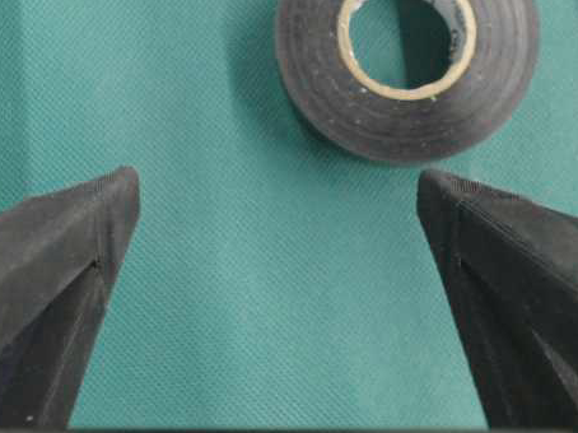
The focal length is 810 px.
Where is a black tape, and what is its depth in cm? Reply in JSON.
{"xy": [401, 131], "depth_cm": 21.1}
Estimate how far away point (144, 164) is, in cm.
22.8
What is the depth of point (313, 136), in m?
0.23
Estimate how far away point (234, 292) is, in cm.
22.4
